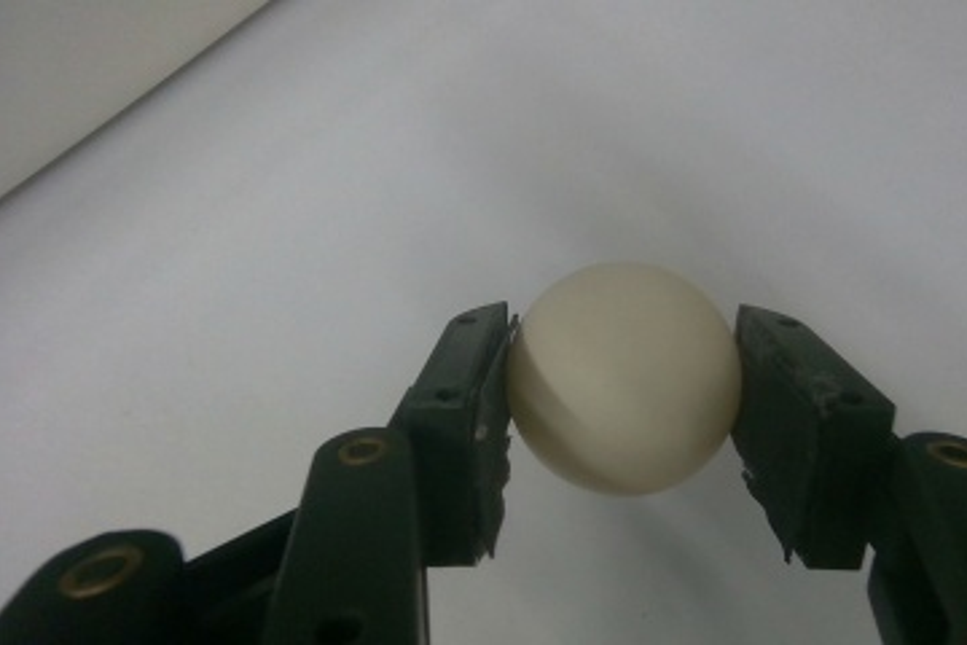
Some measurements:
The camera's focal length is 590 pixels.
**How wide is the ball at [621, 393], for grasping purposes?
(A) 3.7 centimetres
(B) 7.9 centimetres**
(A) 3.7 centimetres

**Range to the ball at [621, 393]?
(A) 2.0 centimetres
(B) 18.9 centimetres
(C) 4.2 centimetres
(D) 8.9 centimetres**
(D) 8.9 centimetres

